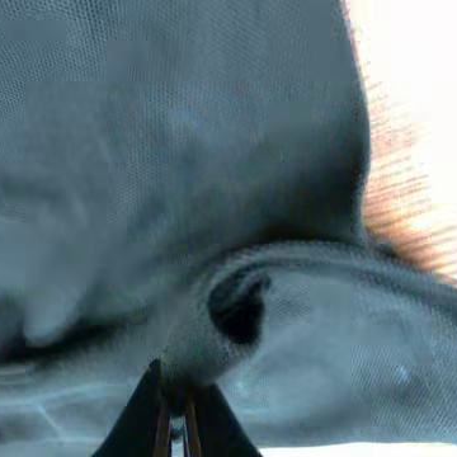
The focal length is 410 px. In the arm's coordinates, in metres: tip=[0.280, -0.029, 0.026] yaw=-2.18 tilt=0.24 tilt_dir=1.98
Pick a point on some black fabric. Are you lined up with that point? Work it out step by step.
Black fabric: pixel (290, 317)
Spot straight below the gripper: (197, 289)
Gap right in the picture ≈ 0.028 m
Gap up in the picture ≈ -0.006 m
Picture right, in the arm's axes = (cos(yaw), sin(yaw)) = (cos(-2.18), sin(-2.18)) = (-0.572, -0.820)
Picture up, in the arm's axes = (-sin(yaw), cos(yaw)) = (0.820, -0.572)
Move = gap right · picture right + gap up · picture up = 0.028 · (-0.572, -0.820) + (-0.006) · (0.820, -0.572) = (-0.021, -0.020) m
Goal = tip + move = (0.280, -0.029) + (-0.021, -0.020) = (0.259, -0.049) m
Distance to move = √((-0.021)² + (-0.020)²) = 0.029 m
Lined up (within 0.02 m)? 0.029 ≥ 0.02, so no
